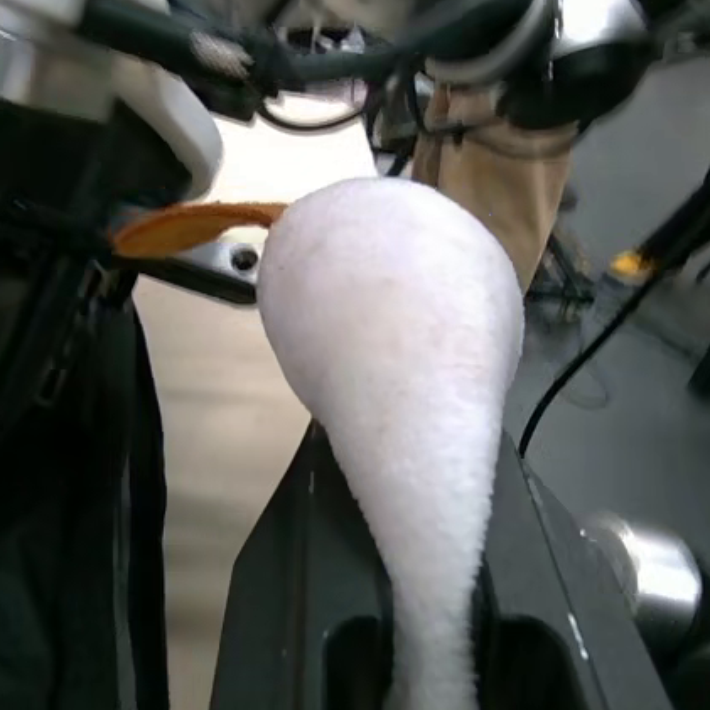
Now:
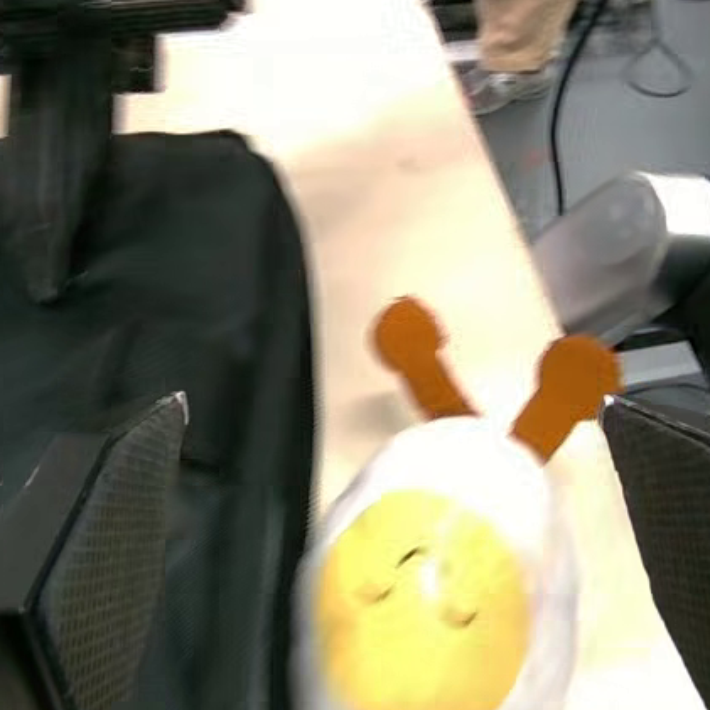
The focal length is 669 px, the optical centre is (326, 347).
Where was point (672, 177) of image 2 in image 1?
[642, 531]
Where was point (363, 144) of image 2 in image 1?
hidden
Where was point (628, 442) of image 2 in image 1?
on the gripper
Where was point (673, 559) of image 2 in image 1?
on the gripper
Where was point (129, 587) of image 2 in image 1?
on the gripper
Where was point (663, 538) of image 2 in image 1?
on the gripper
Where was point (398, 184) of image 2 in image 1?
hidden
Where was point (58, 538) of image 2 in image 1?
on the gripper
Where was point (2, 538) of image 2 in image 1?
on the gripper
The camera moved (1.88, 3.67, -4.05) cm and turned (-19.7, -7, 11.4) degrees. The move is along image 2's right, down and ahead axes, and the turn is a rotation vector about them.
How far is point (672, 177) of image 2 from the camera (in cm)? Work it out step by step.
In image 1: (642, 531)
Lens distortion: small
Without the rotation = (642, 531) rotated by (19.7, 7, -11.4) degrees = (751, 225)
Shift in x = 751 - 672 = 79 px
Pixels from centre = 751 - 326 = 425 px
Depth = (focal length × move right - pixels from centre × move ahead) / shift = (669 × 1.88 - 425 × (-4.05)) / 79 = (1257.72 - (-1721.25)) / 79 = 2978.97 / 79 = 37.7 cm
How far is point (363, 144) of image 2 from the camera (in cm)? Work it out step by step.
In image 1: hidden, so can't triangulate
Depth ≈ 28.0 cm
